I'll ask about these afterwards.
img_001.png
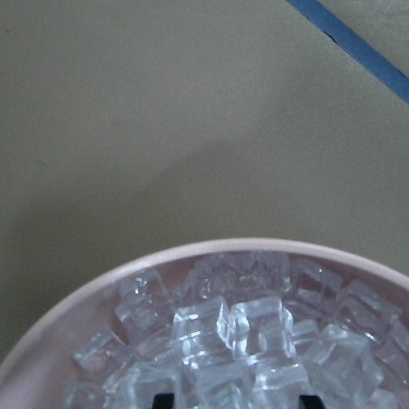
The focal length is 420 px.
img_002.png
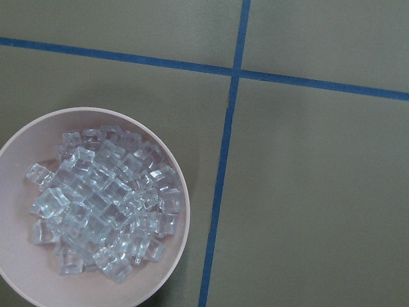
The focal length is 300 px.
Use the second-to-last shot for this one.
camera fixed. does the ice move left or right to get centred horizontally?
left
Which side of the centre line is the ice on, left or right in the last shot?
left
